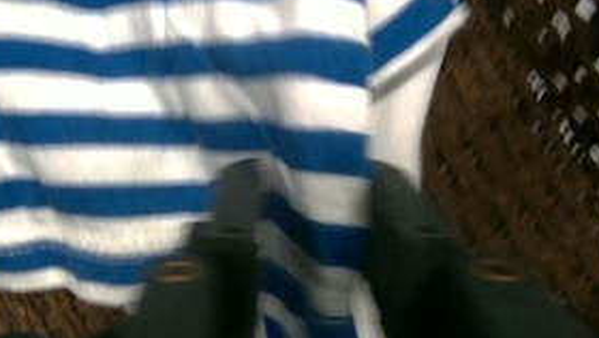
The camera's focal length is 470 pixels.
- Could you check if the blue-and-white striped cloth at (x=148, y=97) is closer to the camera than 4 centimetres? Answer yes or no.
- no
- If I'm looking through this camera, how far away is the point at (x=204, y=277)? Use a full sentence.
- Looking through the camera, the point at (x=204, y=277) is about 6.7 centimetres away.
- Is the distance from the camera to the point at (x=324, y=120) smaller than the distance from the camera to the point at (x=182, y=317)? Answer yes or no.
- no
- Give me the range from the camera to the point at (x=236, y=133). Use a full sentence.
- The camera depth at the point at (x=236, y=133) is 9.7 centimetres.
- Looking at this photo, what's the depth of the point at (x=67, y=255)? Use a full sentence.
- Measured from the camera, the point at (x=67, y=255) is 11.0 centimetres away.
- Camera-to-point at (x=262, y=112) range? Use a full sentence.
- The z-distance from the camera to the point at (x=262, y=112) is 9.3 centimetres.
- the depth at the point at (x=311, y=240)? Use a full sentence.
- Measured from the camera, the point at (x=311, y=240) is 9.4 centimetres away.
